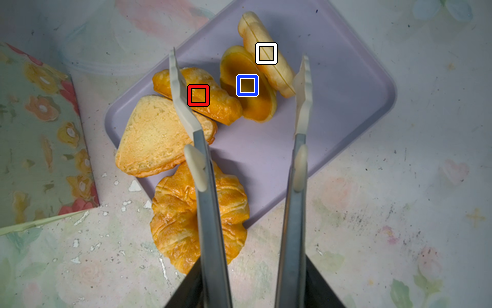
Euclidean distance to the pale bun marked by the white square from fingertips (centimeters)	17.4
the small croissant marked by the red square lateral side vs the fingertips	left
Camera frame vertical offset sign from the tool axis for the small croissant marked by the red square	up
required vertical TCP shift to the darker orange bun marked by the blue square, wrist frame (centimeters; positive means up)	+6.9
